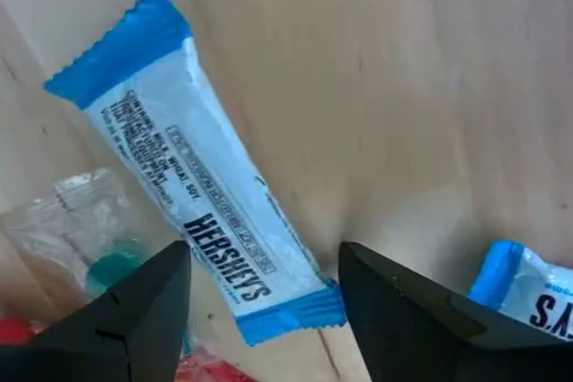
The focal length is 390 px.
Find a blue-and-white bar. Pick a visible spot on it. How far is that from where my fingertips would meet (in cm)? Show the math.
Where the fingertips would meet: at (276, 264), depth ~ 10.9 cm
Blue-and-white bar: at (204, 212), depth ~ 10.3 cm
Forward = object depth - fingertip depth = 10.3 - 10.9 = -0.6 cm
Right of the fingertips ~ -1.9 cm
Down from the fingertips ~ -1.5 cm
Distance = sqrt(forward**2 + right**2 + down**2) = sqrt((-0.6)**2 + (-1.9)**2 + (-1.5)**2) = 2.5 cm
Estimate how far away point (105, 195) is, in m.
0.116
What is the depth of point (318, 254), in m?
0.114
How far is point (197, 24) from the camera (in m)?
0.093
